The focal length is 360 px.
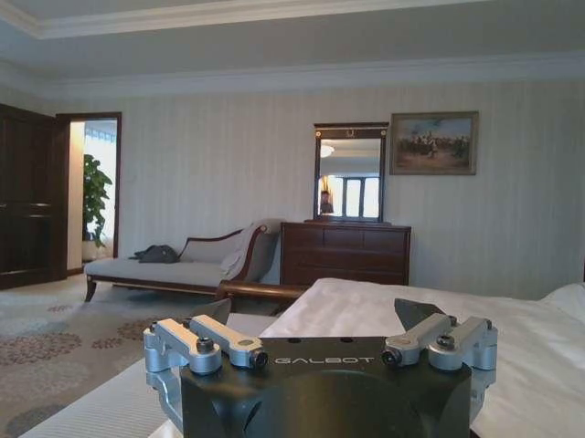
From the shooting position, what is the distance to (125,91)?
4037 mm

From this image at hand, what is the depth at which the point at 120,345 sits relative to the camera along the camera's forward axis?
7.807 feet

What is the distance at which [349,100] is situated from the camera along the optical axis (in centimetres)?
353.1

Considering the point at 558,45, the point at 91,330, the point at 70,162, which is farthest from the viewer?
the point at 70,162

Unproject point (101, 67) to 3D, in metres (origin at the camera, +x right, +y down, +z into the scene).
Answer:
(-2.011, -1.622, 3.745)

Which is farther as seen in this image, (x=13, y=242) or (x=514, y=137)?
(x=13, y=242)

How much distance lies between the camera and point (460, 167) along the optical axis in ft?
10.899

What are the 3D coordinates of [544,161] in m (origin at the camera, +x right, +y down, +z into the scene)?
(2.235, -0.547, 3.170)

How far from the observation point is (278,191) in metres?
3.695

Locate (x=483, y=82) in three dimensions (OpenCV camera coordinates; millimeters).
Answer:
(1749, -1284, 3269)

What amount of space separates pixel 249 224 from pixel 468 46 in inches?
101.77

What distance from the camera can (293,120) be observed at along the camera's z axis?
3.651 metres

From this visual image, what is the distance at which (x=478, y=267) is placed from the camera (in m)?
3.301

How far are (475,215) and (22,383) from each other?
3.520 m

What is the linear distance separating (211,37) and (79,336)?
2.564m

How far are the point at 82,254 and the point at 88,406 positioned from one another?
175.49 inches

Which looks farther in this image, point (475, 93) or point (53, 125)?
point (53, 125)

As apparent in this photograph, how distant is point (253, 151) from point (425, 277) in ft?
6.948

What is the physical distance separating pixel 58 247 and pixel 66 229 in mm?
236

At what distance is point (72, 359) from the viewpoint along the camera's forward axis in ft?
6.992

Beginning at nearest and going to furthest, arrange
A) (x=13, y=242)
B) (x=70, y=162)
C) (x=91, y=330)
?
(x=91, y=330), (x=13, y=242), (x=70, y=162)

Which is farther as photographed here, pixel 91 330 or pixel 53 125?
pixel 53 125

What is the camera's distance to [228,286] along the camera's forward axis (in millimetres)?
1836
